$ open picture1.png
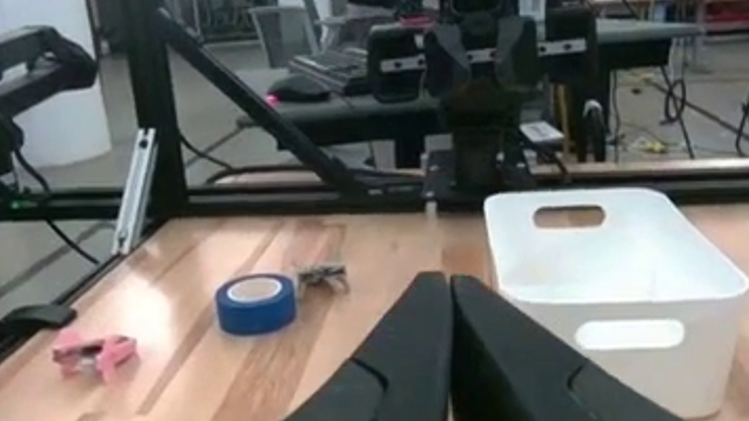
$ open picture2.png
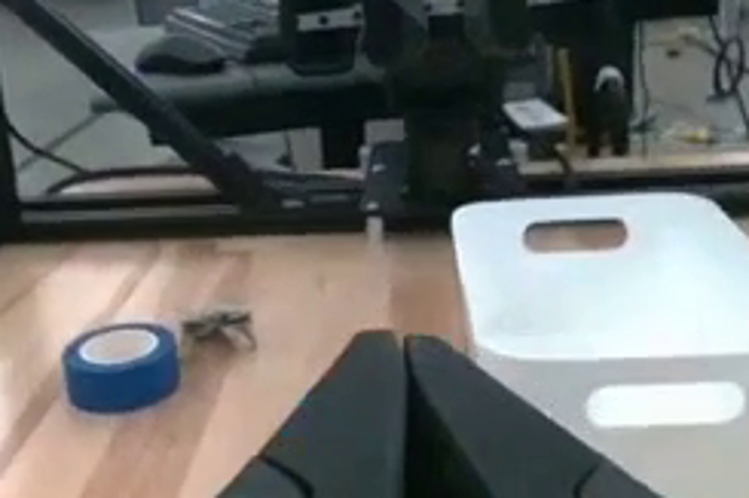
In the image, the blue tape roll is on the left.
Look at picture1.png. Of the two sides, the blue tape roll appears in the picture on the left.
